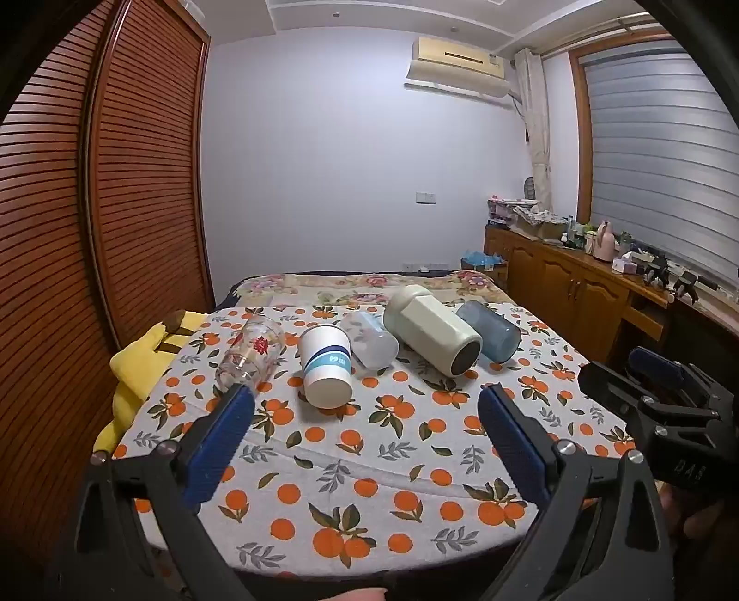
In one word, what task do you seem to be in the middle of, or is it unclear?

Unclear

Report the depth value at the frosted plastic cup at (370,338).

0.36 meters from the camera.

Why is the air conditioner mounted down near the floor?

It isn't near the floor; the air conditioner is mounted high on the wall, close to the ceiling.

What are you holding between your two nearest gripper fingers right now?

Nothing, they are empty.

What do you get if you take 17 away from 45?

Twenty-eight

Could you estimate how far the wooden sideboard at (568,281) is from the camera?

I'd say 1.41 meters.

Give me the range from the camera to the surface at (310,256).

Estimated at 2.32 meters.

